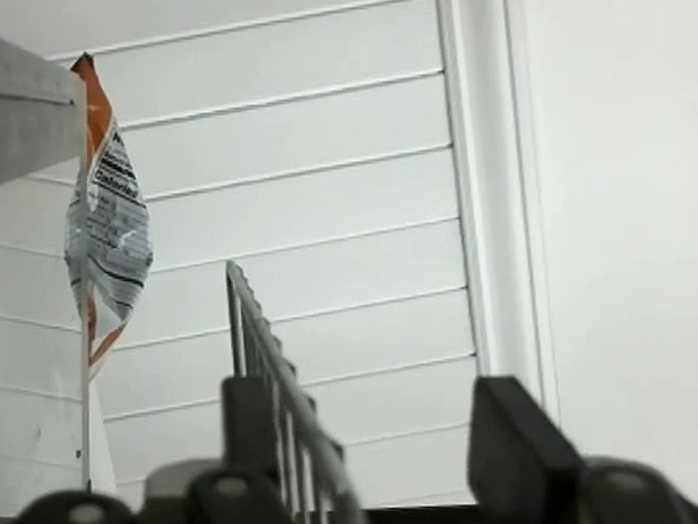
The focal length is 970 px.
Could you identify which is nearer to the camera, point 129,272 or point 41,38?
point 129,272

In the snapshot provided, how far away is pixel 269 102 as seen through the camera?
1075 millimetres

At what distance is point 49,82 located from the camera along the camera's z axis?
0.778ft

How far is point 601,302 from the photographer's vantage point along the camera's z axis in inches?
46.68

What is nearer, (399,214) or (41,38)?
(41,38)

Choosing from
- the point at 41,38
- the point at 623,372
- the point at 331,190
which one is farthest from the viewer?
the point at 623,372

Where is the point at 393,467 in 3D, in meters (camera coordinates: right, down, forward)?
(0.052, 0.250, 1.181)

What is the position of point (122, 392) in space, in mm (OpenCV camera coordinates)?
(-266, 153, 1104)

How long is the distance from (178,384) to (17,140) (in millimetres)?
952

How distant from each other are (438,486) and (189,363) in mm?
341

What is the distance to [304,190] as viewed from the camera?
110.1 cm

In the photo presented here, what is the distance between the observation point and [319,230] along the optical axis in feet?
3.650

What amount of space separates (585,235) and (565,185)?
0.064 m

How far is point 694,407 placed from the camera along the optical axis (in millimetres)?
1232

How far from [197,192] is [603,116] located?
460mm

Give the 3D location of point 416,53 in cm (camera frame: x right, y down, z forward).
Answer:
(6.9, -22.6, 109.7)

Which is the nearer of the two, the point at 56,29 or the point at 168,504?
the point at 168,504

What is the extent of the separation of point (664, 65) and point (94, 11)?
62.8cm

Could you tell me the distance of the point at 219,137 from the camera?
1.072 metres

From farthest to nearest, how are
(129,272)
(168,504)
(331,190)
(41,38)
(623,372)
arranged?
1. (623,372)
2. (331,190)
3. (41,38)
4. (129,272)
5. (168,504)

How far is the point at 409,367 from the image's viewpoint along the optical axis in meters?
1.160

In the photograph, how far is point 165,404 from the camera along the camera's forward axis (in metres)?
1.118

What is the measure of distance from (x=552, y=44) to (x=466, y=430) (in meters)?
0.450
